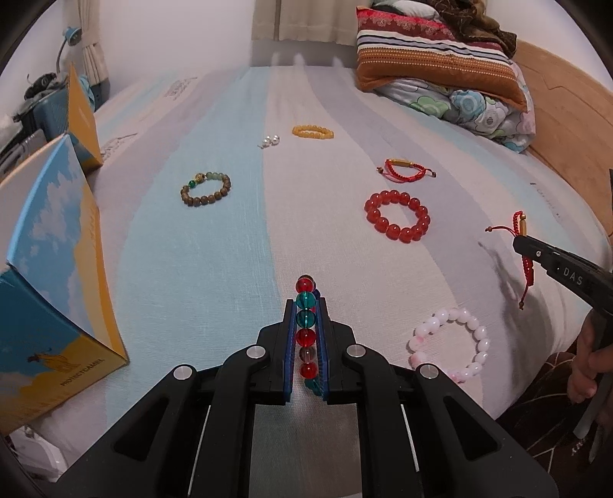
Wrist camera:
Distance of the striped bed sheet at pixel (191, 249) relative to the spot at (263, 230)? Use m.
Close to 0.066 meters.

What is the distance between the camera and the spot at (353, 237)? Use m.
0.212 meters or so.

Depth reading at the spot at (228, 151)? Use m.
Its depth is about 0.313 meters.

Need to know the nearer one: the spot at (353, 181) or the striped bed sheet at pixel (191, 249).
the striped bed sheet at pixel (191, 249)

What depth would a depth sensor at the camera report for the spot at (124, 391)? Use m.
Roughly 0.108 meters.

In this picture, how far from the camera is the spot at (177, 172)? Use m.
0.269 meters.

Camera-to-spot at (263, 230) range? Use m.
It's about 0.208 meters away.

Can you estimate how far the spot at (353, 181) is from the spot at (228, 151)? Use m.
Around 0.187 meters.

